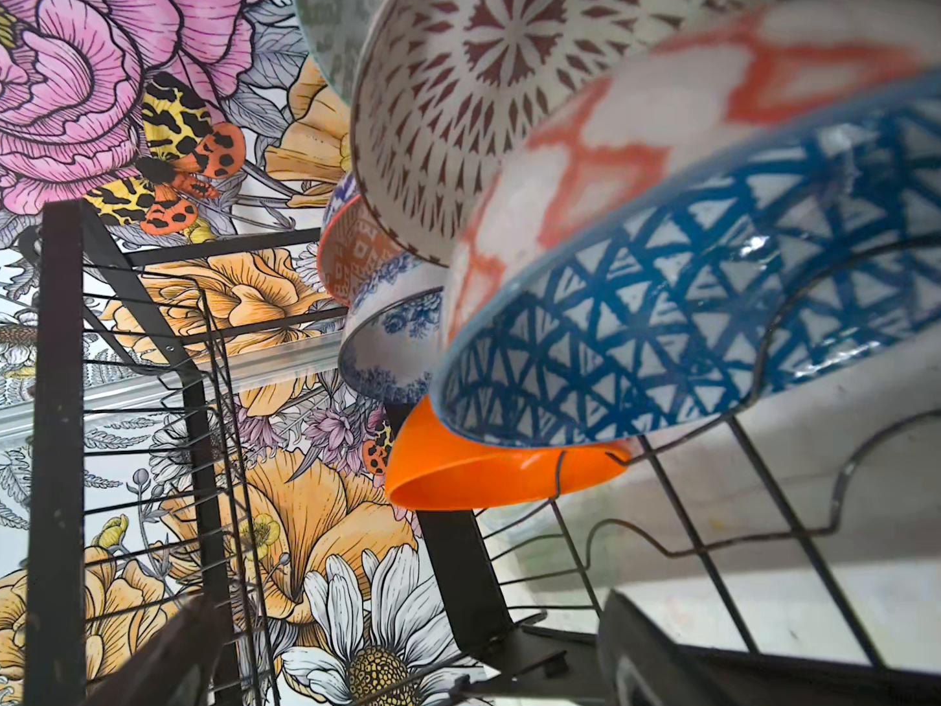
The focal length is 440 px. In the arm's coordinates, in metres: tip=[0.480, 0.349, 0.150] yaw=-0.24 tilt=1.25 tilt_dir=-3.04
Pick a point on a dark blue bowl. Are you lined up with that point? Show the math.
Dark blue bowl: at (672, 309)
Spot straight below the gripper: (803, 455)
Error right in the image ≈ -0.047 m
Error up in the image ≈ 0.016 m
Image right, in the arm's axes = (cos(yaw), sin(yaw)) = (cos(-0.24), sin(-0.24)) = (0.971, -0.238)
Image up, in the arm's axes = (-sin(yaw), cos(yaw)) = (0.238, 0.971)
Move = error right · image right + error up · image up = -0.047 · (0.971, -0.238) + 0.016 · (0.238, 0.971) = (-0.042, 0.027) m
New position = tip + move = (0.480, 0.349) + (-0.042, 0.027) = (0.438, 0.376) m
Length of the move = √((-0.042)² + 0.027²) = 0.050 m
Lined up (within 0.02 m)? 0.050 ≥ 0.02, so no
